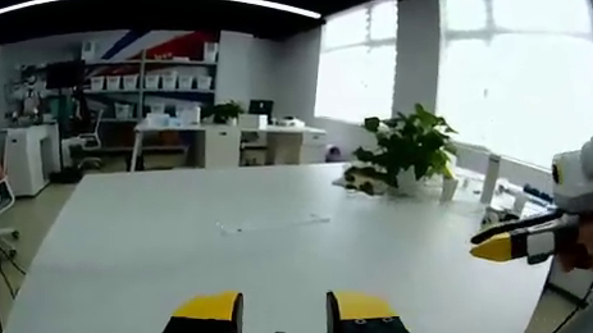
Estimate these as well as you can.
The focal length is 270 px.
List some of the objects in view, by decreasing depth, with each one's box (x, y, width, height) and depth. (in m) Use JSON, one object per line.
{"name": "white storage bin", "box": [178, 74, 17, 16], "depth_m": 5.705}
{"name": "white storage bin", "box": [161, 70, 17, 20], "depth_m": 5.539}
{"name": "white storage bin", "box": [114, 104, 19, 16], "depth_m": 5.287}
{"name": "white storage bin", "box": [122, 74, 16, 16], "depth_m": 5.196}
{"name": "white storage bin", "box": [106, 76, 16, 15], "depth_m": 5.034}
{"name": "computer monitor", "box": [248, 100, 26, 19], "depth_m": 4.206}
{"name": "green potted plant", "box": [204, 100, 39, 24], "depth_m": 3.760}
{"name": "white cabinet", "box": [300, 132, 27, 32], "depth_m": 3.638}
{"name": "white cabinet", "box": [202, 127, 39, 42], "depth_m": 3.303}
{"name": "computer monitor", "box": [46, 60, 39, 30], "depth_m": 3.199}
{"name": "white cylindrical container", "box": [480, 154, 21, 51], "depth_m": 0.968}
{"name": "green potted plant", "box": [345, 104, 111, 91], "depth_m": 0.961}

